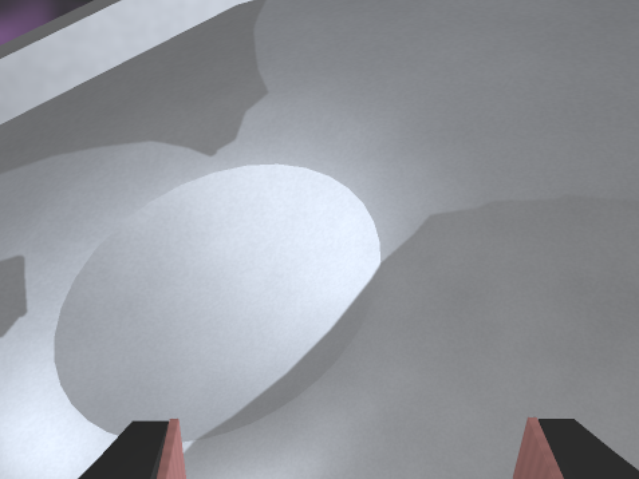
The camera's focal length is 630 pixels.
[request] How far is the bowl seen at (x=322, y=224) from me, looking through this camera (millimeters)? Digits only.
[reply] 136
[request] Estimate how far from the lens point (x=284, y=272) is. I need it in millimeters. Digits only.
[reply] 139
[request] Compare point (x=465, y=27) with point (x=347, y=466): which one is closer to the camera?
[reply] point (x=465, y=27)
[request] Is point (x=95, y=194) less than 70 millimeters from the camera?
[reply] No.
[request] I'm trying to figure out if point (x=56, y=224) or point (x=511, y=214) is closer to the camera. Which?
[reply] point (x=56, y=224)
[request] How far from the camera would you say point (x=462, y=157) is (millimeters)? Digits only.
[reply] 131
